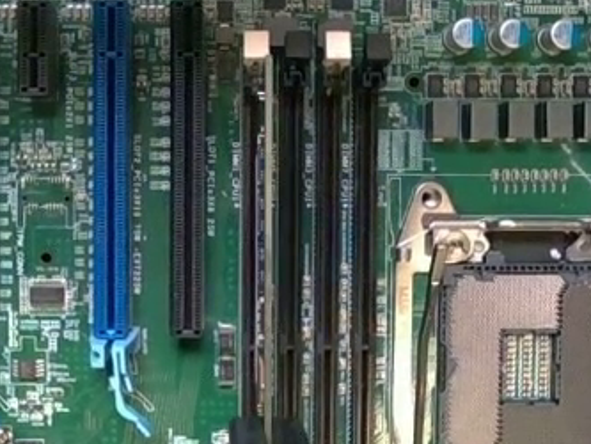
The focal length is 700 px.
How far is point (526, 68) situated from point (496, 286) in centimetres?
6.2

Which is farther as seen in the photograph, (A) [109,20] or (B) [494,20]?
(B) [494,20]

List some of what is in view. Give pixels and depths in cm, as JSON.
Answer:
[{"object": "open processor socket", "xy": [529, 357], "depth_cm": 20.8}]

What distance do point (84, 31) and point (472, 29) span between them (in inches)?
4.19

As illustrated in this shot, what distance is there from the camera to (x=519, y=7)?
20.1 cm

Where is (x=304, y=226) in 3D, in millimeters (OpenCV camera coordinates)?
(2, 1, 197)

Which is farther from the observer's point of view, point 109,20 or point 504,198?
point 504,198

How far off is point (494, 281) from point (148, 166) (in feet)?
0.336

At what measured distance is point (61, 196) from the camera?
19.0 cm

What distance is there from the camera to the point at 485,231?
0.202 m

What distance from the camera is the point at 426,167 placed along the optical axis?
20.1 cm

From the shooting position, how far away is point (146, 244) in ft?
0.636

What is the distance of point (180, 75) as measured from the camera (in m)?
0.186

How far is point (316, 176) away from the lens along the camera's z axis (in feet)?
0.646

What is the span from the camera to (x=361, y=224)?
19.9cm

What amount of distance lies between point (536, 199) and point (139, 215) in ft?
0.368

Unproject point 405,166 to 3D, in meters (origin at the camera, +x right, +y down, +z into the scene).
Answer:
(0.030, -0.016, 0.201)
